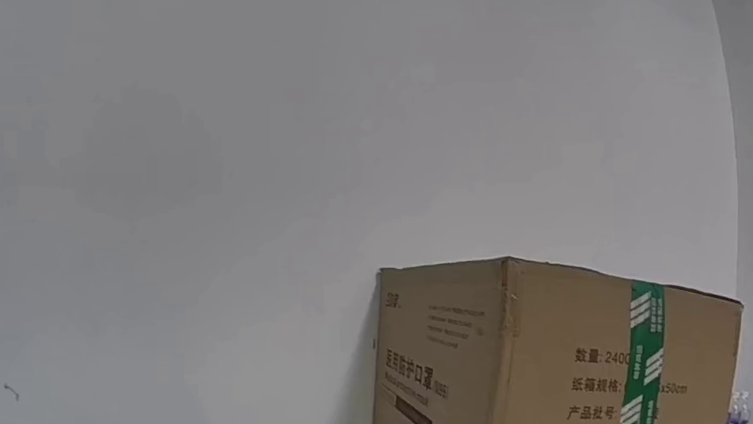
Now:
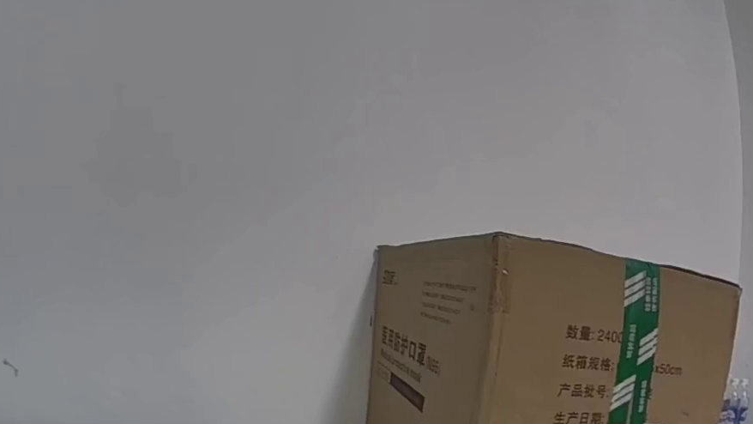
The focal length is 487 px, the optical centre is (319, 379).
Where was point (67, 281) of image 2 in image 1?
[68, 306]
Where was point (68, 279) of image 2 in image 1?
[69, 303]
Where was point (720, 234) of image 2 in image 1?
[716, 249]
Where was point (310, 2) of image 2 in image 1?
[310, 23]
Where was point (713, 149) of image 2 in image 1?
[709, 164]
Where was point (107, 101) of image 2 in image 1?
[108, 124]
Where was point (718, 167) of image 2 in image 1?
[714, 182]
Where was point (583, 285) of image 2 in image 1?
[591, 308]
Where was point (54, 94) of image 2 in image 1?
[55, 116]
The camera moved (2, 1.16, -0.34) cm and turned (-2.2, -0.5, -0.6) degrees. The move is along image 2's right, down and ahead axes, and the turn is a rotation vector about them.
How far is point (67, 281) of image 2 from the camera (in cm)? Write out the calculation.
In image 1: (68, 306)
Lens distortion: too large to triangulate
Depth by eye: about 107.0 cm
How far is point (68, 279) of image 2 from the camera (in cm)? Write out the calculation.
In image 1: (69, 303)
Lens distortion: too large to triangulate
Depth by eye: about 106.8 cm
